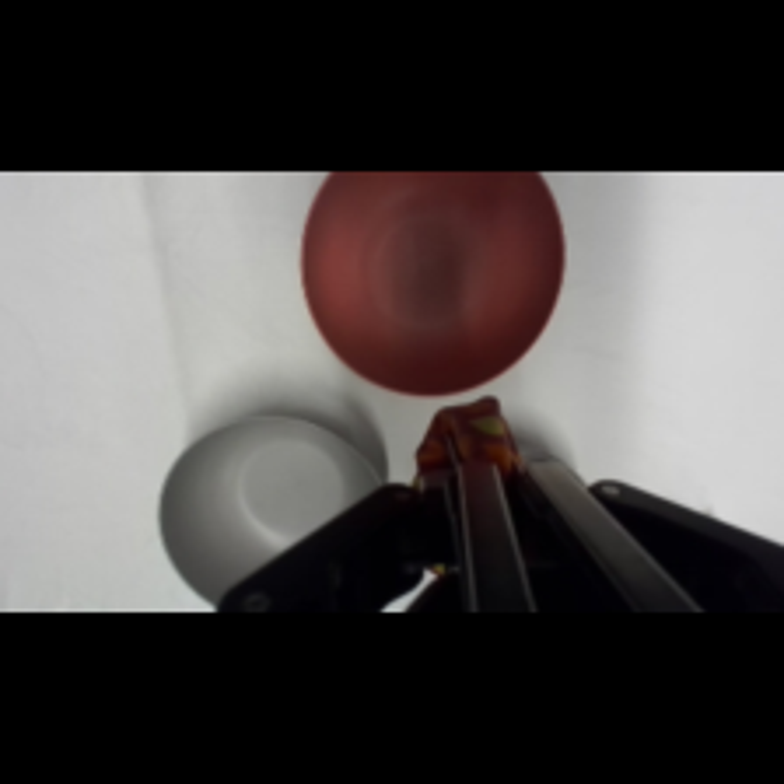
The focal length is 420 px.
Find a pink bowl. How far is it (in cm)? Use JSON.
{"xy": [432, 281], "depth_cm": 34.0}
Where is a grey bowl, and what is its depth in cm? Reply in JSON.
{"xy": [264, 498], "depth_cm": 37.8}
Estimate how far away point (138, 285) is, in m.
0.34
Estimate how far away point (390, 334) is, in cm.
34.2
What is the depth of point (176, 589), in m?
0.40
